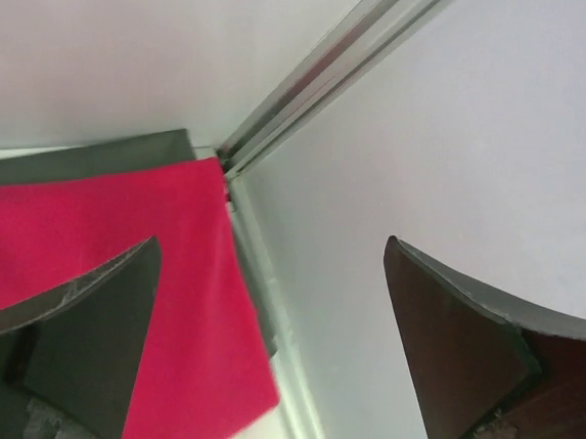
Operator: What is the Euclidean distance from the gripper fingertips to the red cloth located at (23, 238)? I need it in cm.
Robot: 18.4
